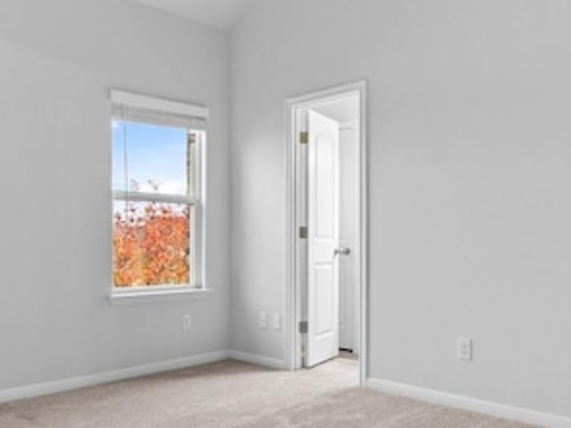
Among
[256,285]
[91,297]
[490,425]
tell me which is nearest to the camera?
[490,425]

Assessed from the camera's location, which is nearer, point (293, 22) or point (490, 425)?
point (490, 425)

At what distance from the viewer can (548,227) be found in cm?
336

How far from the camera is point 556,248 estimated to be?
333 cm

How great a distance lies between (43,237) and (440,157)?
2.50 meters

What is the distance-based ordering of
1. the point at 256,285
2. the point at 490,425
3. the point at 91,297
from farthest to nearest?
the point at 256,285 → the point at 91,297 → the point at 490,425

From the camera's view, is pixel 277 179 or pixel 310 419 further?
pixel 277 179

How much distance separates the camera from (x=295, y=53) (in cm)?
452

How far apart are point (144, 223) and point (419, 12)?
232 cm

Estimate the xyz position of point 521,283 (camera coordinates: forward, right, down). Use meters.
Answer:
(3.45, 1.27, 0.39)

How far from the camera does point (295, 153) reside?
4.55 metres

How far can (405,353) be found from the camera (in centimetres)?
389

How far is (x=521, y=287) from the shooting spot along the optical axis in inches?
136

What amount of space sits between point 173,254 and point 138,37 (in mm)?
1612

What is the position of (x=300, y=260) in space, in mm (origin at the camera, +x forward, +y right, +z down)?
(4568, 98, 355)

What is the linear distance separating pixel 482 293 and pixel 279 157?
70.2 inches

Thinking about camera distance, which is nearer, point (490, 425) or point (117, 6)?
point (490, 425)

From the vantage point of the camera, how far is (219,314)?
4.84 m

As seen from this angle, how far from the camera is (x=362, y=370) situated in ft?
13.3

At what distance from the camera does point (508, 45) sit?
3527mm

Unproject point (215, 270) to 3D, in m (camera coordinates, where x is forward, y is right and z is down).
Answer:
(4.80, -0.57, 0.45)

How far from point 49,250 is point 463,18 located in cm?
287

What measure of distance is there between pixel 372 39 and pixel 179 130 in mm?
1572
